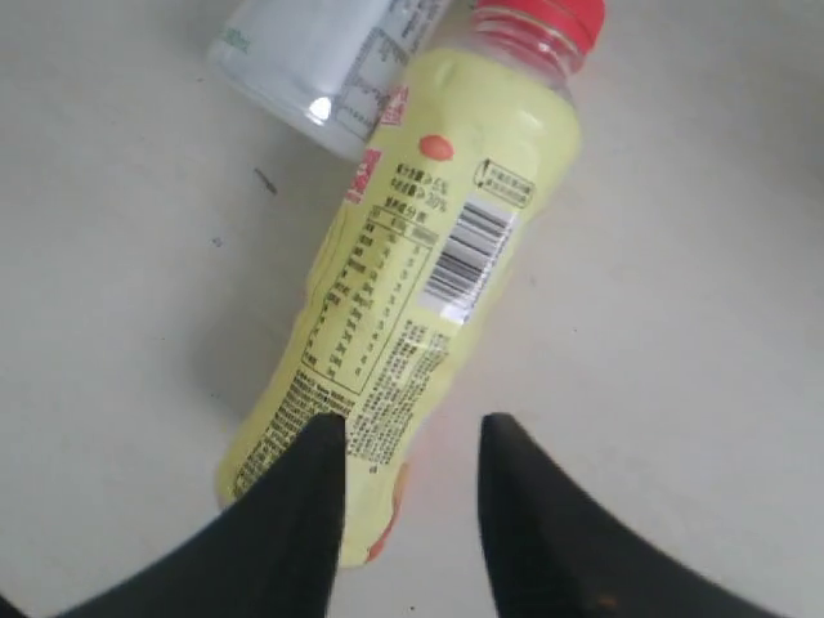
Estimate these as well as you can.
Before approaching the bottle located at (x=477, y=140), the arm must first move one inch to the right and two inches up.
The remaining forward travel before the fingers are even with the bottle located at (x=477, y=140) is four inches.
